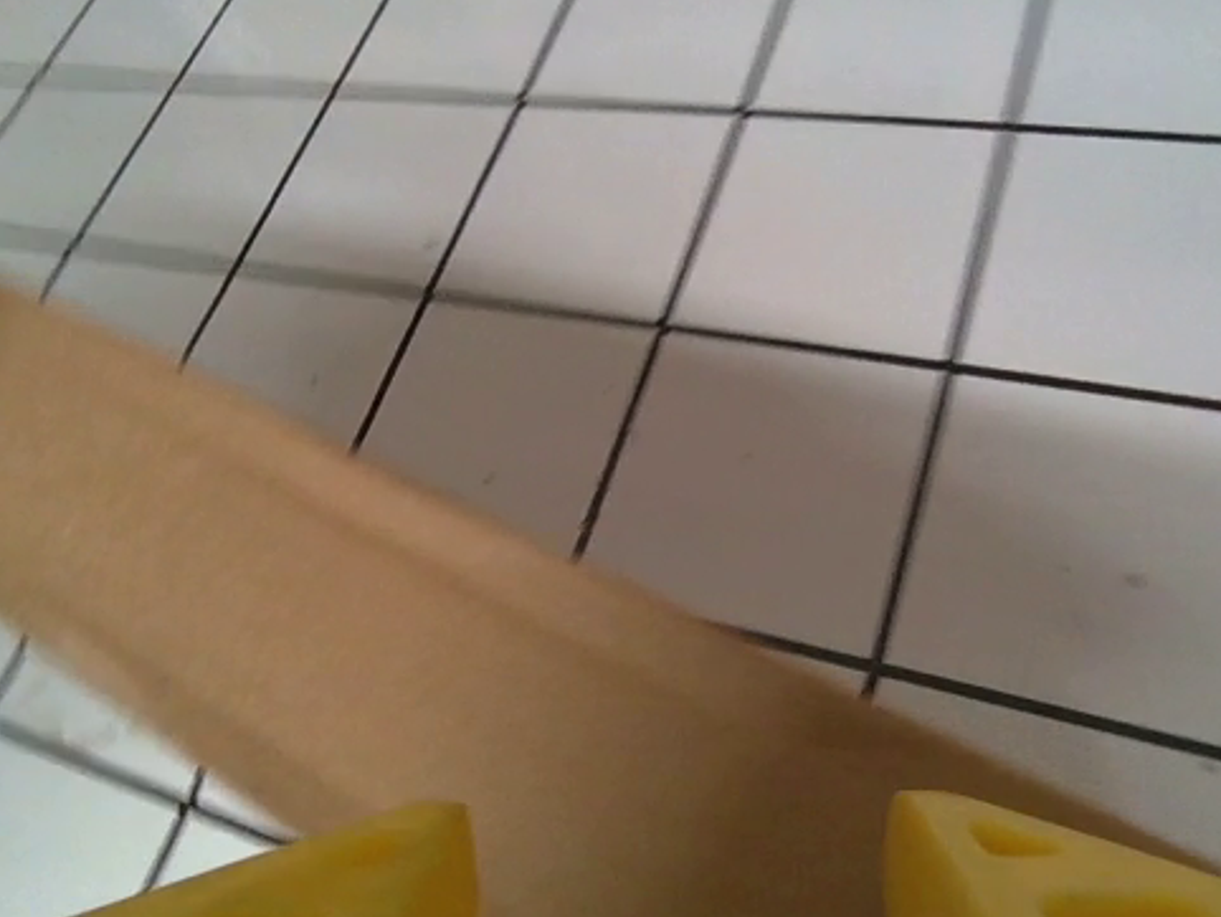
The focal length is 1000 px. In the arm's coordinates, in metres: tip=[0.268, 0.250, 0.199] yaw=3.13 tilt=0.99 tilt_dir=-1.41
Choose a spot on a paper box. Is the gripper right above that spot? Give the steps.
Paper box: at (330, 548)
Going straight down, the gripper lands at: (752, 892)
Gap right in the image ≈ -0.062 m
Gap up in the image ≈ 0.052 m
Image right, in the arm's axes = (cos(yaw), sin(yaw)) = (cos(3.13), sin(3.13)) = (-1.000, 0.012)
Image up, in the arm's axes = (-sin(yaw), cos(yaw)) = (-0.012, -1.000)
Move = gap right × image right + gap up × image up = -0.062 × (-1.000, 0.012) + 0.052 × (-0.012, -1.000) = (0.061, -0.053) m
Target = tip + move = (0.268, 0.250) + (0.061, -0.053) = (0.329, 0.197) m
Length of the move = √(0.061² + (-0.053)²) = 0.081 m
Lined up (within 0.02 m)? 0.081 ≥ 0.02, so no
